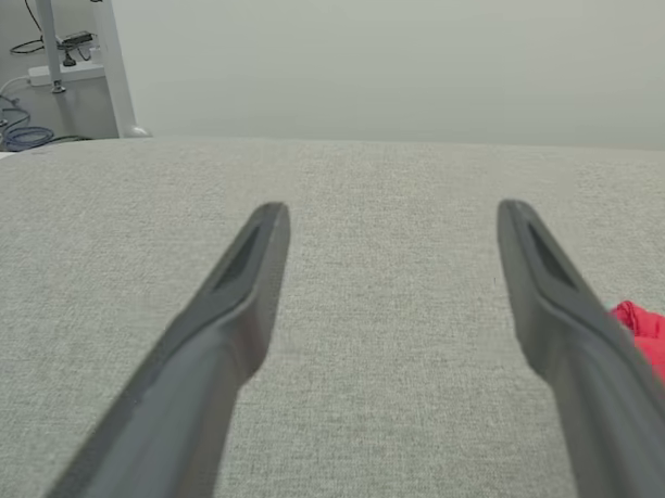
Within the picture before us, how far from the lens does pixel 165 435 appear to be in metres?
0.066

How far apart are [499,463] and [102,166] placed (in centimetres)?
38.7

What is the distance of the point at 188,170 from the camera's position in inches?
17.45

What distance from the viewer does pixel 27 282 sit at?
33.4 centimetres

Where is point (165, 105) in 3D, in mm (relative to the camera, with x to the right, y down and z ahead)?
(-241, -209, 768)

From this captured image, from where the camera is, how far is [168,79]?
742 mm

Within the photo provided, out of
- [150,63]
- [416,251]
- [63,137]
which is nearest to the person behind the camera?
[416,251]

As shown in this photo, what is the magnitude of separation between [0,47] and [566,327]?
7.774ft

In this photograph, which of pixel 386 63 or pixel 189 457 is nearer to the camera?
pixel 189 457

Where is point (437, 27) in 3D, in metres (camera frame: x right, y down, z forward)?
(0.134, -0.284, 0.643)

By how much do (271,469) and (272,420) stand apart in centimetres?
2.2

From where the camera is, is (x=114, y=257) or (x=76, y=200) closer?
(x=114, y=257)

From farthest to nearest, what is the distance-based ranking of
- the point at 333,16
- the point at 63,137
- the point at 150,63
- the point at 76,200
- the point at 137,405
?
the point at 63,137
the point at 150,63
the point at 333,16
the point at 76,200
the point at 137,405

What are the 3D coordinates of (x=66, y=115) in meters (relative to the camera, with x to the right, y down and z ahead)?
(-0.733, -0.372, 1.479)

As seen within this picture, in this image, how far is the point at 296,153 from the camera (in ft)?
1.528

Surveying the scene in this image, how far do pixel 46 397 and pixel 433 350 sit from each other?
7.40 inches

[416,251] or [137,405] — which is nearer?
[137,405]

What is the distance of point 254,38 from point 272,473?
1.934 feet

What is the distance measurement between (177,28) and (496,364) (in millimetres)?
621

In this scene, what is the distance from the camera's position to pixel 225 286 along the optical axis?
8.6 centimetres

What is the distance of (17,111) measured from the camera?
1503 mm

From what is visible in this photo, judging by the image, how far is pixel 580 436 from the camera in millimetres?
70

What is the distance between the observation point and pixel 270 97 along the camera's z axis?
737 millimetres
